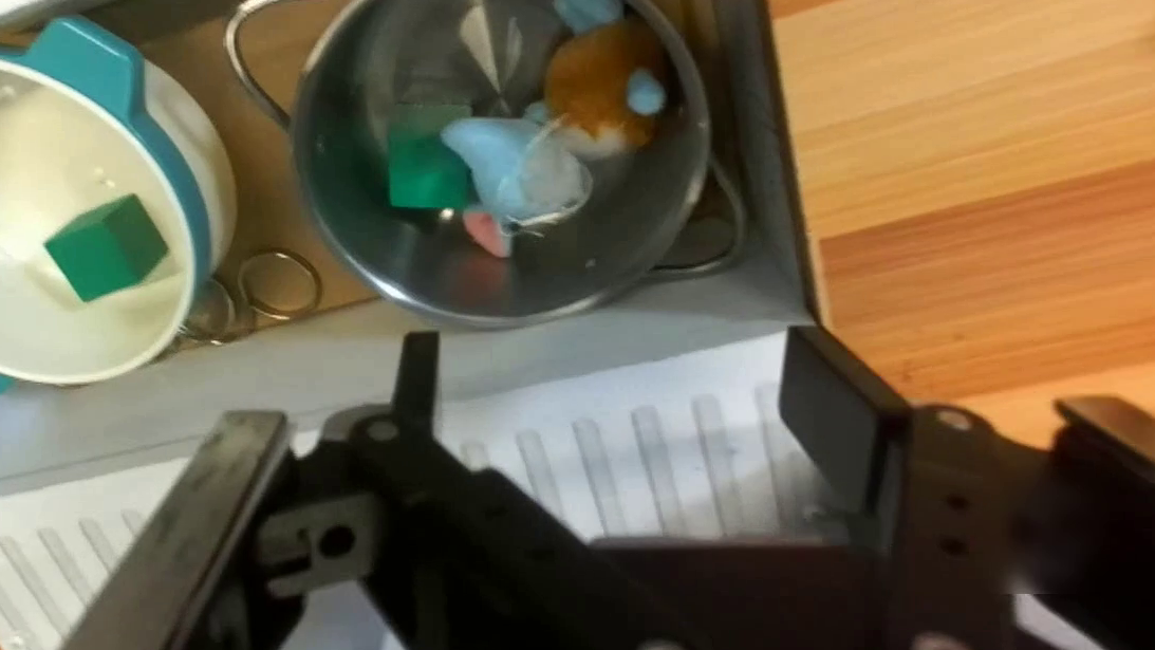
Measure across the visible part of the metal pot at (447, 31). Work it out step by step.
Real span: about 12.9 cm
Edge pixels: (301, 190), (694, 64)
Span in pixels = sqrt((694 - 301)^2 + (190 - 64)^2) = 413 px
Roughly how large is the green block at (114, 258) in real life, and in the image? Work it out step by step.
Real span: about 3.5 cm
Edge pixels: (85, 213), (132, 286)
Span in pixels = sqrt((132 - 85)^2 + (286 - 213)^2) = 87 px
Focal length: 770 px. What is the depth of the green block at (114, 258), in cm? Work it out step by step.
Depth = focal length * real span / span in pixels = 770 * 3.5 / 87 = 31.0 cm
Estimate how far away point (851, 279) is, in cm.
21.0
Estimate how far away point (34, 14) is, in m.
0.236
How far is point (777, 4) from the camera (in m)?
0.184
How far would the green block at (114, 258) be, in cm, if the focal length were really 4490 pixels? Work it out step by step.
Depth = focal length * real span / span in pixels = 4490 * 3.5 / 87 = 180.6 cm
